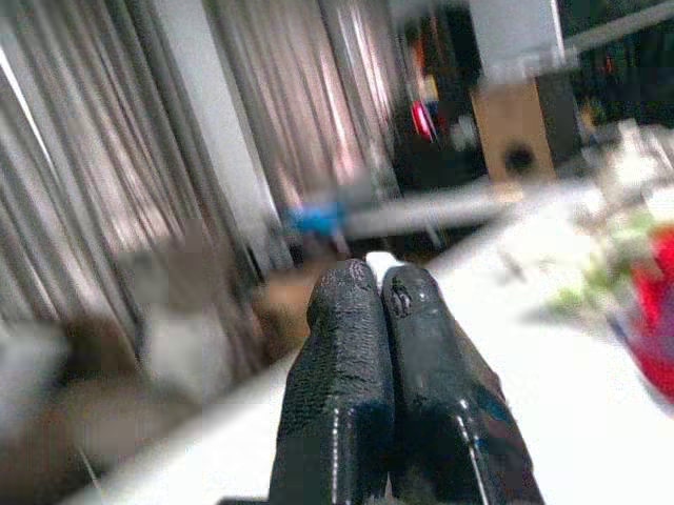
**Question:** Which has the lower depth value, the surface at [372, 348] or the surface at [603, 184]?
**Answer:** The surface at [372, 348].

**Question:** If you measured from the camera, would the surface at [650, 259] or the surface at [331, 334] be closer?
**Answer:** The surface at [331, 334].

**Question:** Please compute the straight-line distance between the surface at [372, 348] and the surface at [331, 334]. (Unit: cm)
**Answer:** 0.7 cm.

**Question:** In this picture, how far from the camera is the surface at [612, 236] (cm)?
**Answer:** 51.1 cm.

